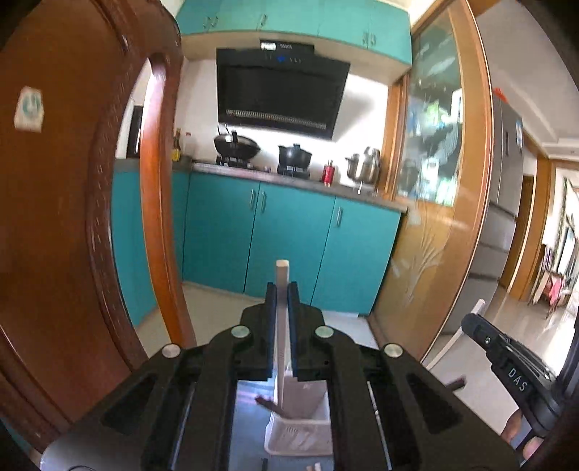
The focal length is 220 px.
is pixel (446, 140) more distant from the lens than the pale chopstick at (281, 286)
yes

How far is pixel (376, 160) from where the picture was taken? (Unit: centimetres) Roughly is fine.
It's roughly 140 cm from the lens.

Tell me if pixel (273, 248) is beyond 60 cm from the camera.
yes

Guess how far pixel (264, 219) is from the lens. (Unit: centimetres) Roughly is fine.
Around 121 cm.

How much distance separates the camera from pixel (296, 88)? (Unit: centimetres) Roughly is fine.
Somewhere near 124 cm.

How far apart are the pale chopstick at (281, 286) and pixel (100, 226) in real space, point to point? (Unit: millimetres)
Estimated: 142 mm.

